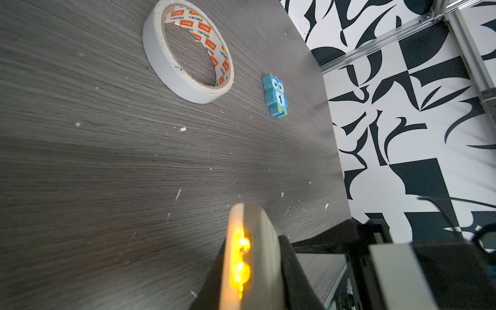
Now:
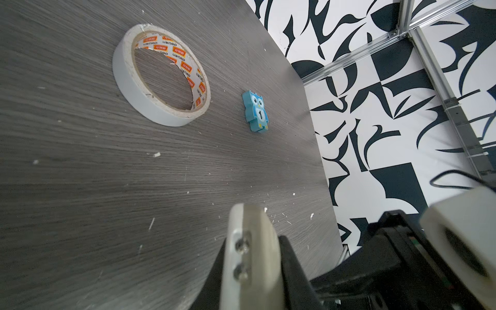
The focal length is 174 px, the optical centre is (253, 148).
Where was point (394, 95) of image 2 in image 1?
[422, 85]
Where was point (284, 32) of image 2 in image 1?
[305, 15]
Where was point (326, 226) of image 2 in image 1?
[340, 218]
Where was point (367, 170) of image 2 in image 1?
[387, 164]
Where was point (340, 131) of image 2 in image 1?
[359, 123]
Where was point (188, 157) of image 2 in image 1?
[211, 135]
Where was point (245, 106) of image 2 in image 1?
[265, 90]
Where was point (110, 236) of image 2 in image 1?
[142, 201]
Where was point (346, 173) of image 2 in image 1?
[364, 167]
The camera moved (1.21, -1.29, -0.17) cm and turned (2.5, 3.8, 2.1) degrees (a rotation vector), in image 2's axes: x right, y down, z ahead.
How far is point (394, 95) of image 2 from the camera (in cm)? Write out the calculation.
Same point in image 1: (422, 85)
Lens distortion: small
With the camera's turn undone = (422, 85) rotated by (-2.5, -3.8, -2.1) degrees = (397, 91)
Shift in y = 91 - 95 = -4 px, too small to triangulate
Estimated depth ≈ 69.1 cm
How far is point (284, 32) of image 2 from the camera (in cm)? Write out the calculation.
Same point in image 1: (305, 15)
Lens distortion: small, but non-square pixels can throw off triangulation
Estimated depth ≈ 63.4 cm
